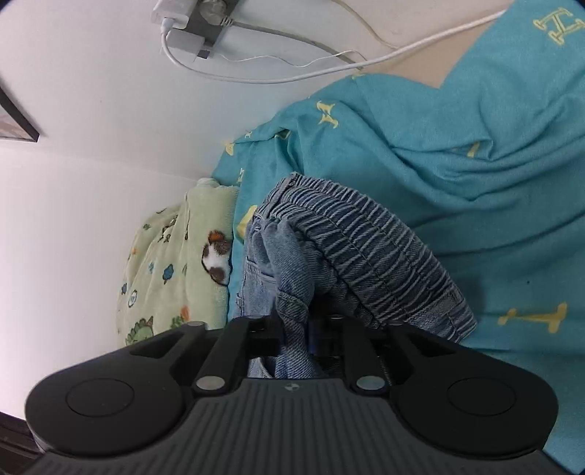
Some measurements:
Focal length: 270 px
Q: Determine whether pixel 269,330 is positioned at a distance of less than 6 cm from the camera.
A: no
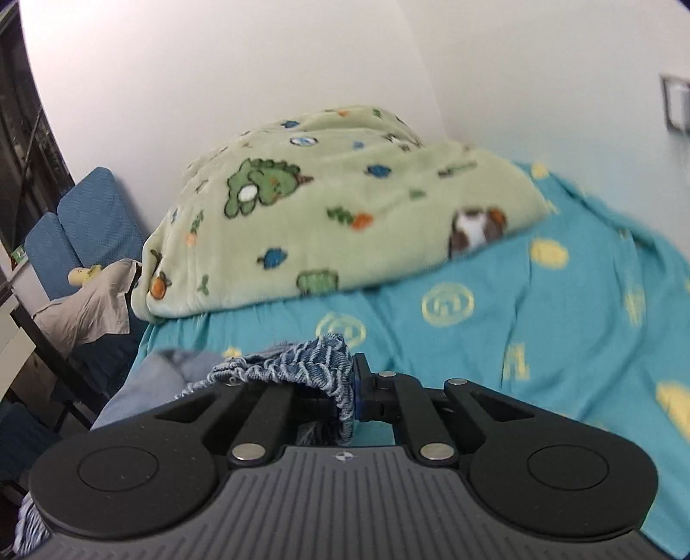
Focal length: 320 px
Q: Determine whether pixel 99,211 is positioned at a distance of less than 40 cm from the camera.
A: no
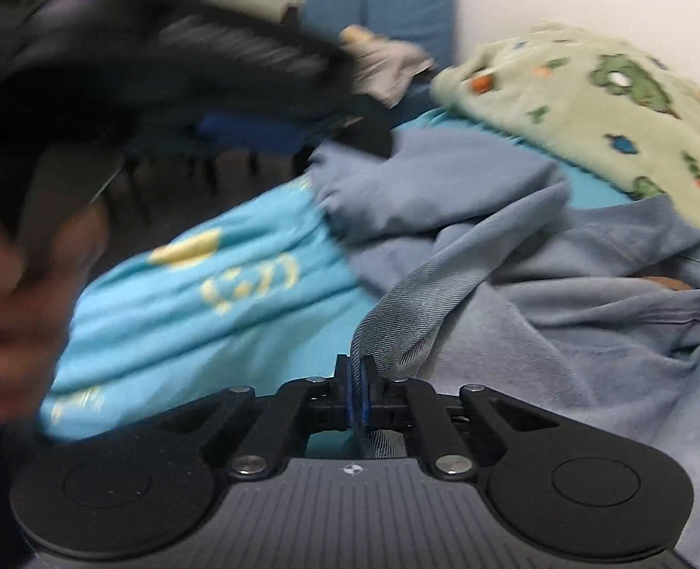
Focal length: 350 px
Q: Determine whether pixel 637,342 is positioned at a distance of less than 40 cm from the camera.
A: yes
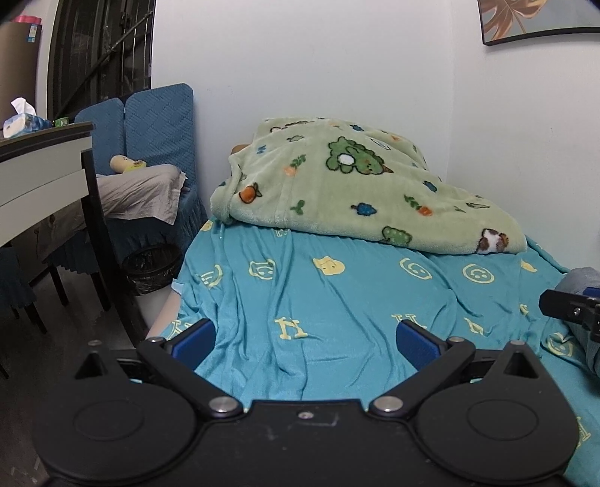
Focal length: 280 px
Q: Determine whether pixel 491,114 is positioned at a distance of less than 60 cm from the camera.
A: no
